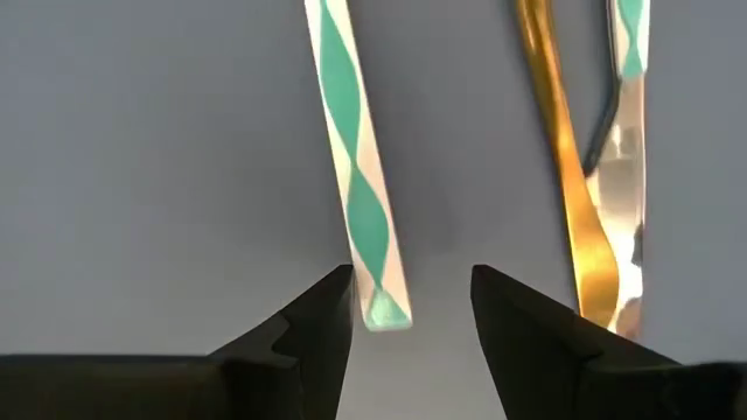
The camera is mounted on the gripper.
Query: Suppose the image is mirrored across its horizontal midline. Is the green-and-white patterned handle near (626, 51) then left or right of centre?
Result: right
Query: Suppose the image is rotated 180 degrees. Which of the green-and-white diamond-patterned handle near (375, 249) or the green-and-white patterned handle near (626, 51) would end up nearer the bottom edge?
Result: the green-and-white patterned handle
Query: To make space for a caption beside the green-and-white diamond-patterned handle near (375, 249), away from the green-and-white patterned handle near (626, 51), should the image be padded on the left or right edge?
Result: left
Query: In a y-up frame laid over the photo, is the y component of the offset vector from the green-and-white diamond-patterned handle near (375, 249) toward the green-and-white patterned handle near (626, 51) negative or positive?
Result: positive
